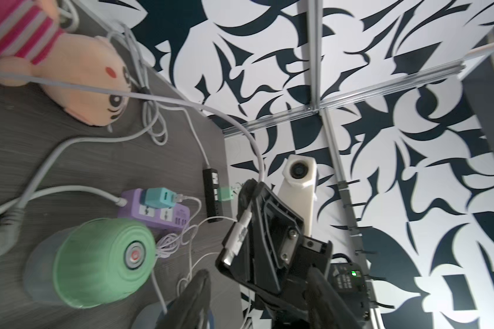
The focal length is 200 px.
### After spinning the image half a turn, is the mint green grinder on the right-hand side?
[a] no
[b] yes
[b] yes

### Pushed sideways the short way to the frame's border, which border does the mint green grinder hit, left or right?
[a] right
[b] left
[b] left

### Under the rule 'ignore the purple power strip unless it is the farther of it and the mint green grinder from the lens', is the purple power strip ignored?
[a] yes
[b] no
[b] no

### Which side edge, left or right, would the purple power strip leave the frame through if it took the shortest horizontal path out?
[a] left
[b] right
[a] left

